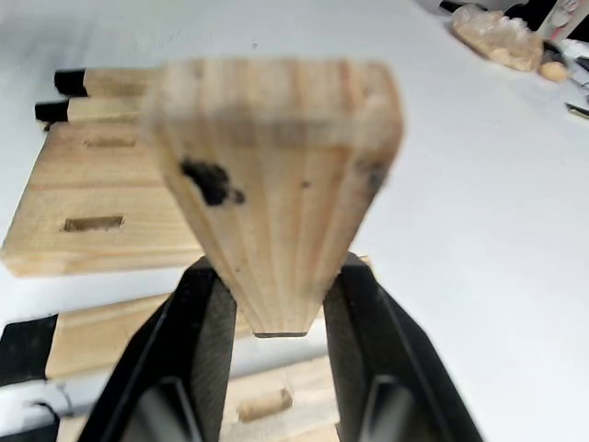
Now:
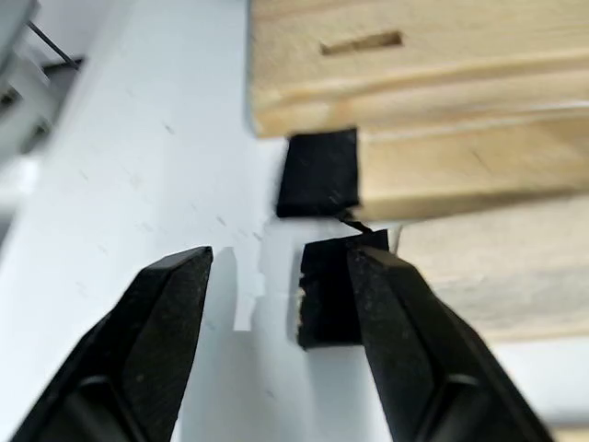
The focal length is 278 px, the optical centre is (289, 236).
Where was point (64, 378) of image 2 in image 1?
on the gripper
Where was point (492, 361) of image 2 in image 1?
on the gripper
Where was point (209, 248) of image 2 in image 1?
out of view
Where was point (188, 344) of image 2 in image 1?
on the gripper
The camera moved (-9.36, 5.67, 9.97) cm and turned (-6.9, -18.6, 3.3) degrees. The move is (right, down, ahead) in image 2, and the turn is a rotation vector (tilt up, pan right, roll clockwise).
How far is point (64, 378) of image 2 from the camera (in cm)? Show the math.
Same point in image 1: it moves with the camera, so can't triangulate
Depth by eye ≈ 5.4 cm
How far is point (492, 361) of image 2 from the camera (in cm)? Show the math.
Same point in image 1: it moves with the camera, so can't triangulate
Depth by eye ≈ 5.6 cm
